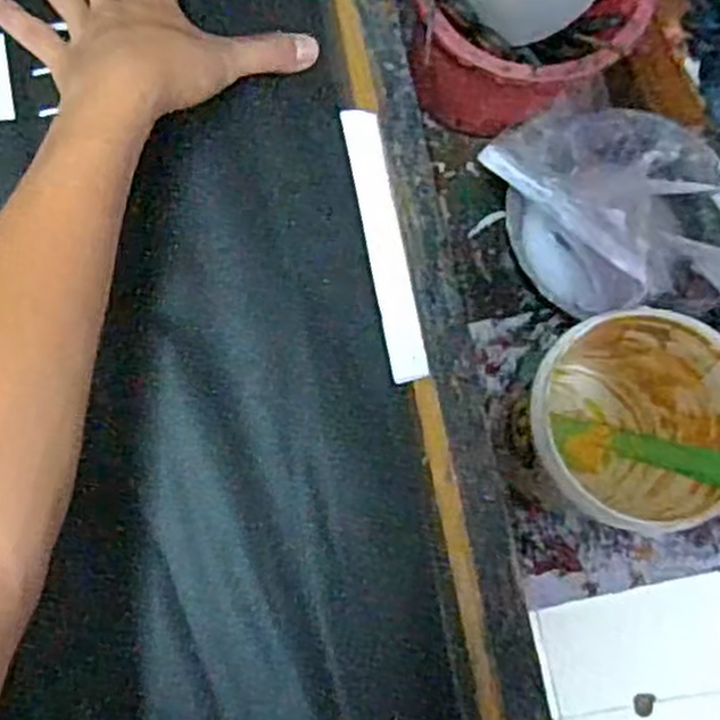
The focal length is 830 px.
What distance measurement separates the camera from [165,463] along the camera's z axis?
0.44 meters

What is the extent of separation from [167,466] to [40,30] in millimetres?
261

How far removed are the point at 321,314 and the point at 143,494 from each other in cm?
14.0

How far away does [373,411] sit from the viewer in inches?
18.30

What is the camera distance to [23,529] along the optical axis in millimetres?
281

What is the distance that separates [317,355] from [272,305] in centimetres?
3.8

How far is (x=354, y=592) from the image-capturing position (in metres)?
0.45

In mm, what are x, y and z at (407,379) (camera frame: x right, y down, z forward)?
(24, 11, 469)

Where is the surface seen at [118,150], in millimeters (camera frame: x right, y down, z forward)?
(-109, -95, 365)

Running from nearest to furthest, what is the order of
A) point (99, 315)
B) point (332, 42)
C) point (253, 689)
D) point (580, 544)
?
1. point (99, 315)
2. point (253, 689)
3. point (332, 42)
4. point (580, 544)

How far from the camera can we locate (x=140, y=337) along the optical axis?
1.452 ft

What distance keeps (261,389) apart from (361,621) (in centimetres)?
13.4

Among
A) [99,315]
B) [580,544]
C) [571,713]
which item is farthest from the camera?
[571,713]

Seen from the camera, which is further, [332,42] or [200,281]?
[332,42]

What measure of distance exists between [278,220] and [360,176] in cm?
5.5

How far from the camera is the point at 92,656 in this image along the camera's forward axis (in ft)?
1.38

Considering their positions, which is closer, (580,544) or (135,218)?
(135,218)

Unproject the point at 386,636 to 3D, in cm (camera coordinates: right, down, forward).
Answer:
(1.2, 14.7, 44.7)

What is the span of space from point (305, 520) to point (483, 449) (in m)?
0.10

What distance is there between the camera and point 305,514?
448mm

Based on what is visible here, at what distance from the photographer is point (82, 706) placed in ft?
1.35

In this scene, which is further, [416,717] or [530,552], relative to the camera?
[530,552]

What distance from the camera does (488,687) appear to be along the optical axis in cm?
44.8
